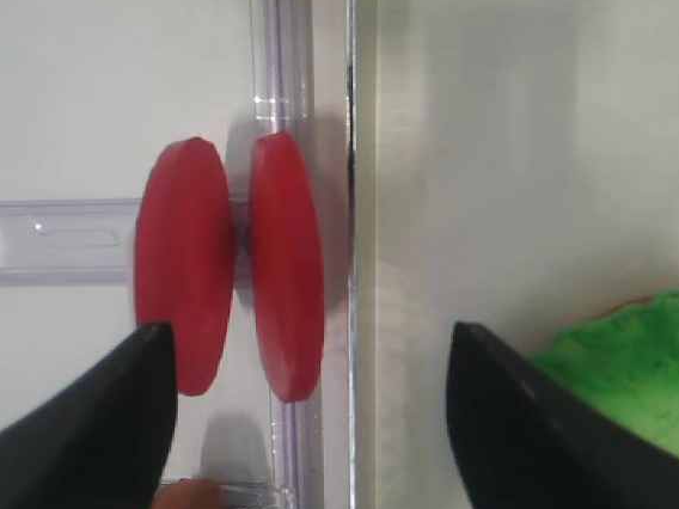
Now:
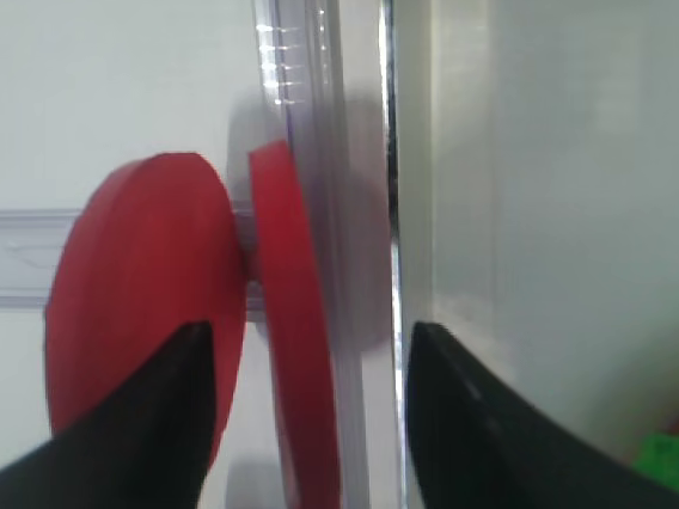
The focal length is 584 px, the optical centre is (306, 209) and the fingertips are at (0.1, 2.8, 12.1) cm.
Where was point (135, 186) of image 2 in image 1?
[183, 165]
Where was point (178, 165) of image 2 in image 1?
[204, 150]
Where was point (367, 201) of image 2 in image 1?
[329, 195]
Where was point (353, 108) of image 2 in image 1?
[320, 125]
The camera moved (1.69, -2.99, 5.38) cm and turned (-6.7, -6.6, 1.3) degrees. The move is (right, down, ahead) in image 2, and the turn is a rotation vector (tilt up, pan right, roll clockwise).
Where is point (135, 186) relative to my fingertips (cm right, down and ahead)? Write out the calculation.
Same point in image 1: (183, 165)
Lens distortion: small
Corrected for the turn = (183, 165) rotated by (6.7, 6.6, -1.3) degrees = (249, 99)
Parallax in x = 249 - 135 = 114 px
Pixels from centre = 249 - 306 = -57 px
Depth = (focal length * move right - pixels from centre * move ahead) / parallax = (584 * 1.69 - (-57) * 5.38) / 114 = (986.96 - (-306.66)) / 114 = 1293.62 / 114 = 11.3 cm
Right of the camera = (x - centre x) * depth / focal length = (135 - 306) * 11.3 / 584 = -3.3 cm
Down from the camera = (y - centre y) * depth / focal length = (186 - 209) * 11.3 / 584 = -0.4 cm
From the fingertips = (right, down, depth) - fingertips = (-3.3, -0.4, 11.3) - (0.1, 2.8, 12.1) = (-3.4, -3.2, -0.8) cm
Would the fingertips close on that exact spot? no
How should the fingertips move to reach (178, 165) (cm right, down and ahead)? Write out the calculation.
Same point in image 1: (204, 150)
Lens distortion: small
Corrected for the turn = (204, 150) rotated by (6.7, 6.6, -1.3) degrees = (269, 83)
Parallax in x = 269 - 178 = 91 px
Pixels from centre = 269 - 306 = -37 px
Depth = (focal length * move right - pixels from centre * move ahead) / parallax = (584 * 1.69 - (-37) * 5.38) / 91 = (986.96 - (-199.06)) / 91 = 1186.02 / 91 = 13.0 cm
Right of the camera = (x - centre x) * depth / focal length = (178 - 306) * 13.0 / 584 = -2.8 cm
Down from the camera = (y - centre y) * depth / focal length = (165 - 209) * 13.0 / 584 = -1.0 cm
From the fingertips = (right, down, depth) - fingertips = (-2.8, -1.0, 13.0) - (0.1, 2.8, 12.1) = (-2.9, -3.8, 0.9) cm
Would the fingertips close on that exact spot? no
